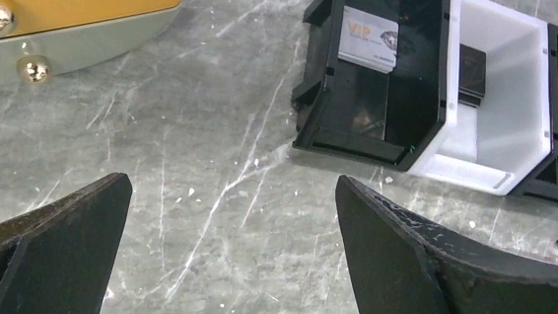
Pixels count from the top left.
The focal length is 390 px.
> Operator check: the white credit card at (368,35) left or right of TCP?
right
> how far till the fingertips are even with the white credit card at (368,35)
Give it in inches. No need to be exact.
approximately 11 inches
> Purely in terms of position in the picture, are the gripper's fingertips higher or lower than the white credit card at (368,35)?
lower
